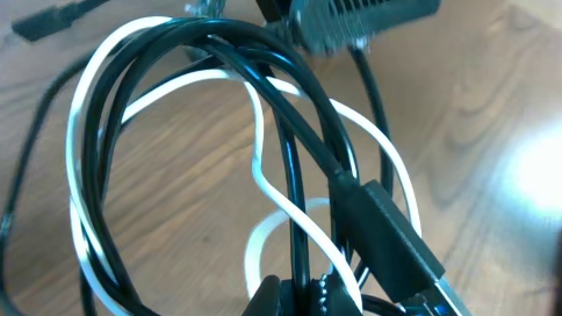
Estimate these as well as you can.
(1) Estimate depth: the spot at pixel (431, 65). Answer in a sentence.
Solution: The spot at pixel (431, 65) sits about 23.3 in away.
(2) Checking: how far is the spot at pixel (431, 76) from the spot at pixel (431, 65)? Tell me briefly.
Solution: Estimated: 1.0 in.
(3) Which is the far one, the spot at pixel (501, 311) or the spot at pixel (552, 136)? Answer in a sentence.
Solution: The spot at pixel (552, 136) is further away.
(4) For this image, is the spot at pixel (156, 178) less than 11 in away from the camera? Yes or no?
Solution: No.
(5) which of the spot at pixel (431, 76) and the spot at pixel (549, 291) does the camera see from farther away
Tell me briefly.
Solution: Probably the spot at pixel (431, 76).
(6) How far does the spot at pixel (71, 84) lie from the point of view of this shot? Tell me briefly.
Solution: 16.5 in.
